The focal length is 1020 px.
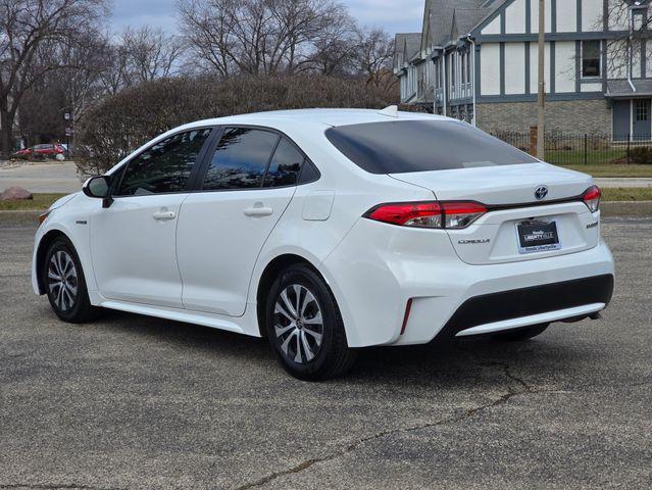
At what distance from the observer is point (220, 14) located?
77004mm

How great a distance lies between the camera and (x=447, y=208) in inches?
213

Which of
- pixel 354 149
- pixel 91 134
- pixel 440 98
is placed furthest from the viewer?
pixel 440 98

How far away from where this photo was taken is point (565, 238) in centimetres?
582

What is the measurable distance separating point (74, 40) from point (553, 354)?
62791 mm

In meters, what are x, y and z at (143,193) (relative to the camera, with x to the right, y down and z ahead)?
(-1.30, -0.37, 7.26)

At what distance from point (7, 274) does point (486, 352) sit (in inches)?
238

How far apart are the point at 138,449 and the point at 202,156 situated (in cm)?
265

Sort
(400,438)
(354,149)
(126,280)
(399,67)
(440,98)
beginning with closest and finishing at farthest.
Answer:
(400,438), (354,149), (126,280), (440,98), (399,67)

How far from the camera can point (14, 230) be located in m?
16.0

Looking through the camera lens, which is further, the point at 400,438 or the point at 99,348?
the point at 99,348

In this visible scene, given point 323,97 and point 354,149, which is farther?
point 323,97

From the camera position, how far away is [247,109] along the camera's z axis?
22610 millimetres

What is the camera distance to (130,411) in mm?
5340

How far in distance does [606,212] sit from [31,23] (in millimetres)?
57201

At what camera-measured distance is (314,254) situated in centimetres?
569

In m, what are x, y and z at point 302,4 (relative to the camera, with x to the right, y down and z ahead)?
(-1.74, -17.81, 75.75)

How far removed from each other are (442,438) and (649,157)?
33.0 metres

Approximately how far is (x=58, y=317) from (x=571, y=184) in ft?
14.0

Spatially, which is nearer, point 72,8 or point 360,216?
point 360,216

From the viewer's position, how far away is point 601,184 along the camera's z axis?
23.8m

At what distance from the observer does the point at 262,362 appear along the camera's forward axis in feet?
21.3

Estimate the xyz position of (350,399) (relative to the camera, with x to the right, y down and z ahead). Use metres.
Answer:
(0.13, 0.83, 5.51)
